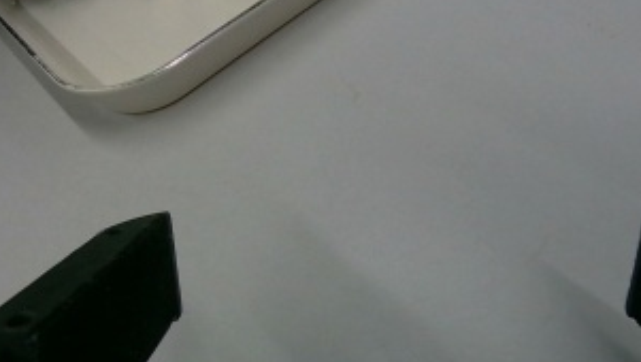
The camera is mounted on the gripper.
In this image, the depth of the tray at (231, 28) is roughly 16.3cm.
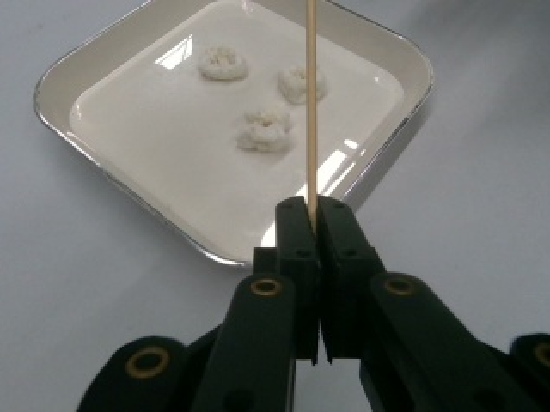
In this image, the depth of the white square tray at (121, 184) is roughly 14.8cm.
